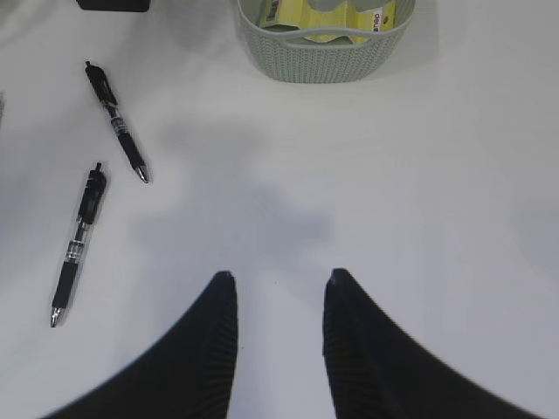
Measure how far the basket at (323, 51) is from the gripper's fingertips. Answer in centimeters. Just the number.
28.3
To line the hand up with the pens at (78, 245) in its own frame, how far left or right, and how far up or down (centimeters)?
17.0 left, 12.5 down
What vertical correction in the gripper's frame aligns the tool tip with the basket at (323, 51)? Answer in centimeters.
3.1 up
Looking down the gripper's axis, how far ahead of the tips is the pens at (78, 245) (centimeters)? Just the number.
22.8
